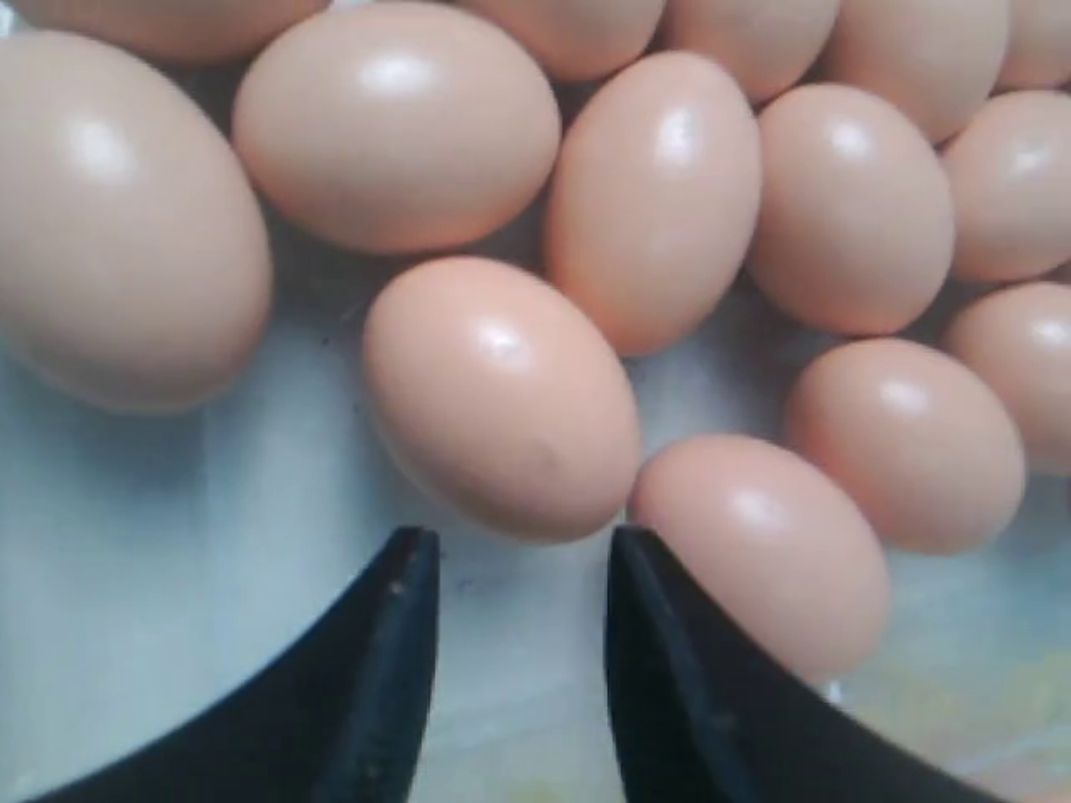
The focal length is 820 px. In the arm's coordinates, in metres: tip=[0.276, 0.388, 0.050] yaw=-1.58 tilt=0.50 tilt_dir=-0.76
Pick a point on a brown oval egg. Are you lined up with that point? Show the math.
Brown oval egg: pixel (399, 124)
Spot straight below the gripper: (480, 550)
Offset right in the image ≈ -0.017 m
Offset up in the image ≈ 0.070 m
Image right, in the arm's axes = (cos(yaw), sin(yaw)) = (cos(-1.58), sin(-1.58)) = (-0.009, -1.000)
Image up, in the arm's axes = (-sin(yaw), cos(yaw)) = (1.000, -0.009)
Move = offset right * image right + offset up * image up = -0.017 * (-0.009, -1.000) + 0.070 * (1.000, -0.009) = (0.070, 0.016) m
New position = tip + move = (0.276, 0.388) + (0.070, 0.016) = (0.346, 0.404) m
Distance to move = sqrt(0.070^2 + 0.016^2) = 0.072 m
Lined up (within 0.02 m)? 0.072 >= 0.02, so no
